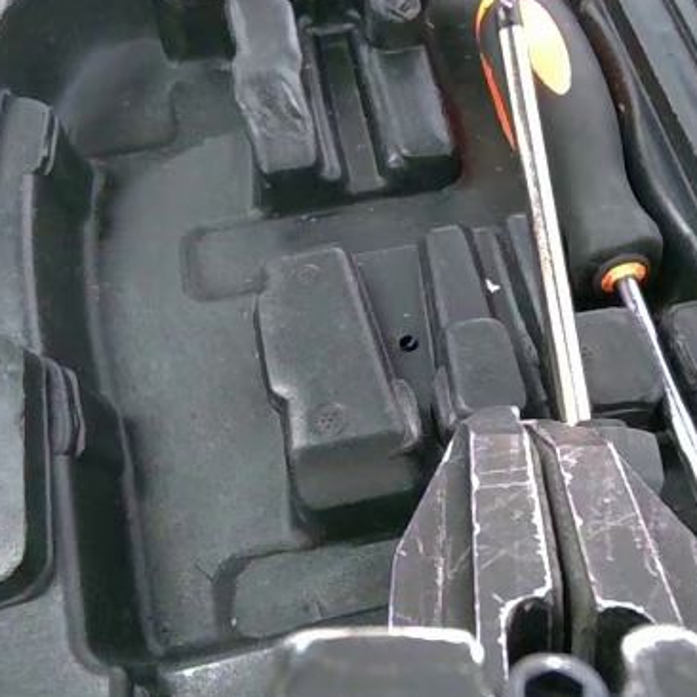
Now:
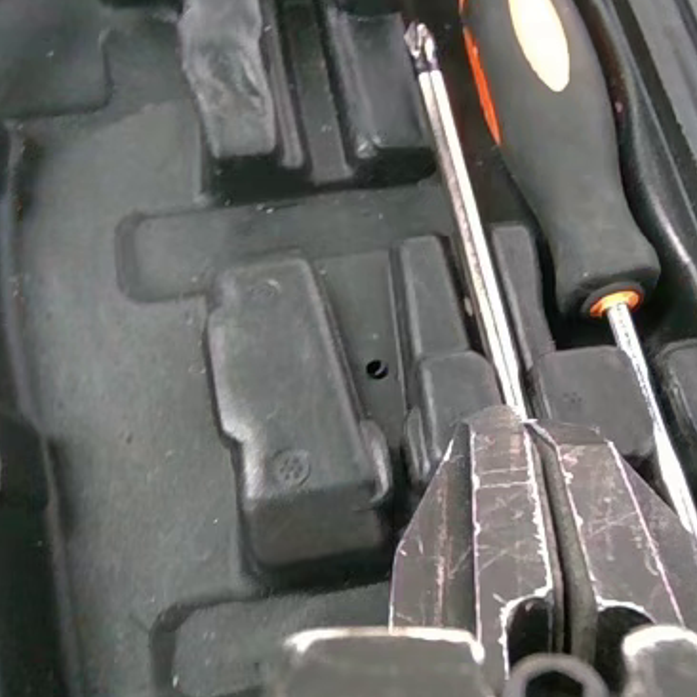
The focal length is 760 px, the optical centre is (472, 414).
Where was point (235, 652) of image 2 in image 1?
[287, 593]
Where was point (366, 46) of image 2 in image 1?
[394, 74]
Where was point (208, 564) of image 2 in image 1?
[262, 520]
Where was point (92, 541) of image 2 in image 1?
[162, 501]
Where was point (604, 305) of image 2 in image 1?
[613, 277]
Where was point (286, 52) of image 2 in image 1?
[325, 85]
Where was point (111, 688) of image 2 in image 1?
[179, 627]
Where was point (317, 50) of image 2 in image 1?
[352, 83]
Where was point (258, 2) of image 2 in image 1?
[298, 42]
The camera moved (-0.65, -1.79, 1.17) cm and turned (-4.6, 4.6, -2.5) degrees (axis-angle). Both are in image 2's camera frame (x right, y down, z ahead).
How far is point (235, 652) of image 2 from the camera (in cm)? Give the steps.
Same point in image 1: (287, 593)
Lens distortion: small
Without the rotation = (287, 593) rotated by (4.6, -4.6, 2.5) degrees = (218, 523)
Parallax in y = 523 - 652 = -129 px
Pixels from centre = 523 - 414 = 109 px
Depth = (focal length × move down - pixels from centre × move ahead) / parallax = (760 × (-1.79) - 109 × 1.17) / (-129) = (-1360.4 - 127.53) / (-129) = -1487.93 / (-129) = 11.5 cm
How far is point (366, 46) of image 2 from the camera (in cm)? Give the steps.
Same point in image 1: (394, 74)
Lens distortion: small
Without the rotation = (394, 74) rotated by (4.6, -4.6, 2.5) degrees = (344, -11)
Parallax in y = -11 - 46 = -57 px
Pixels from centre = -11 - 414 = -425 px
Depth = (focal length × move down - pixels from centre × move ahead) / parallax = (760 × (-1.79) - (-425) × 1.17) / (-57) = (-1360.4 - (-497.25)) / (-57) = -863.15 / (-57) = 15.1 cm
